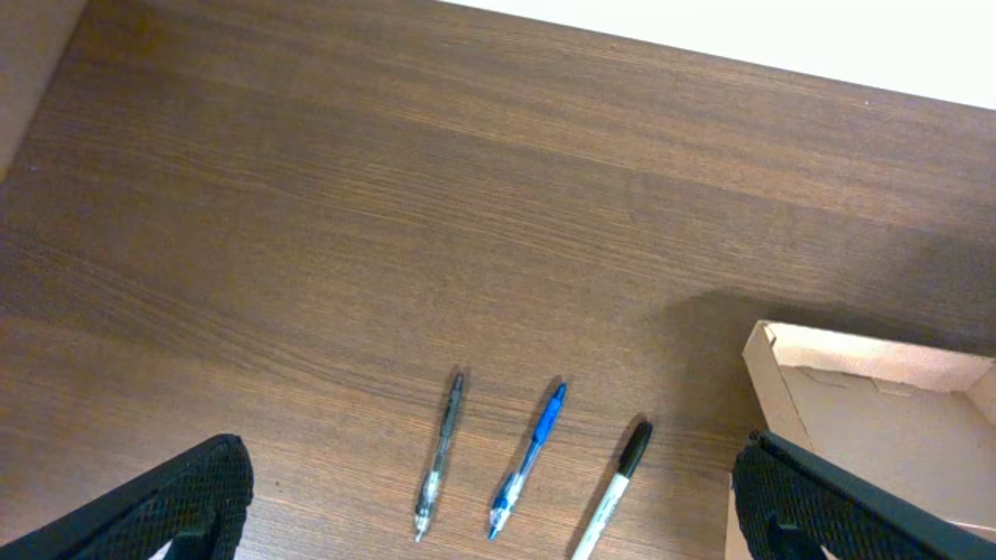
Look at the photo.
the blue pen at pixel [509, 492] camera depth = 431 millimeters
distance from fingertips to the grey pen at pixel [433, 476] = 371 millimeters
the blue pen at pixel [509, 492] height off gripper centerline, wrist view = down: 280 millimeters
